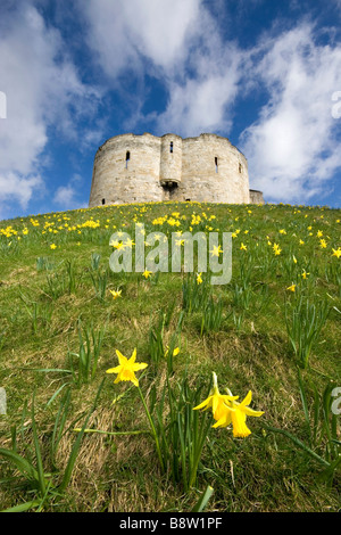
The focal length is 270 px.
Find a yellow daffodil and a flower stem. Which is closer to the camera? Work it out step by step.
Yellow daffodil: at (238, 416), depth ~ 45.3 cm
Flower stem: at (152, 429), depth ~ 51.3 cm
Compare the depths: 45.3 < 51.3
Closer to the camera: yellow daffodil
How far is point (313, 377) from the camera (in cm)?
71.8
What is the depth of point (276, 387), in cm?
69.5
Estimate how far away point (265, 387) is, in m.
0.70
